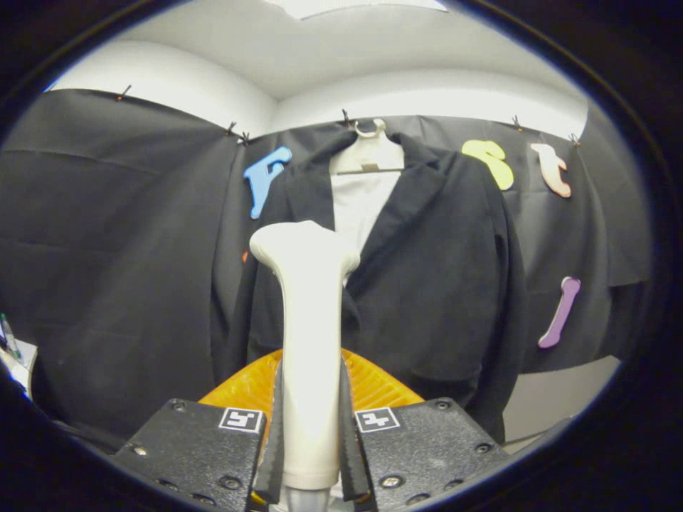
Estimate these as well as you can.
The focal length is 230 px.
Input: Estimate the camera's range to the spot at pixel x=194, y=349.
a) 73.7 centimetres
b) 124.9 centimetres
Output: a
Input: Which object lies further away from the lens, the white garment steamer at pixel x=305, y=320 or the white shirt at pixel x=358, y=203?
a) the white garment steamer
b) the white shirt
Output: b
Input: Figure out whether the spot at pixel x=334, y=389 or the spot at pixel x=375, y=272 is nearer the camera.
a) the spot at pixel x=375, y=272
b) the spot at pixel x=334, y=389
Output: b
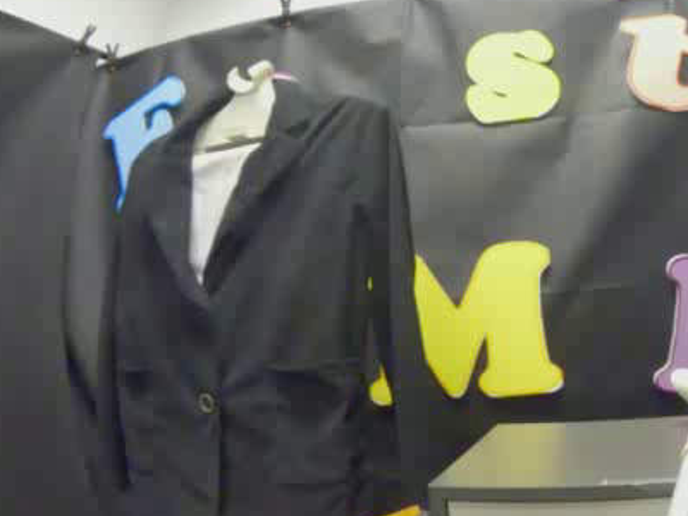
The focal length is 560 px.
Input: Estimate the camera's range to the black jacket at pixel x=248, y=327.
a) 64.2 centimetres
b) 136.4 centimetres
Output: a
Input: Which object lies further away from the lens, the spot at pixel x=198, y=341 or the spot at pixel x=454, y=188?
a) the spot at pixel x=454, y=188
b) the spot at pixel x=198, y=341
Output: a
Input: Figure out whether the spot at pixel x=403, y=399 or the spot at pixel x=444, y=207 is nearer the camera.
a) the spot at pixel x=403, y=399
b) the spot at pixel x=444, y=207
Output: a
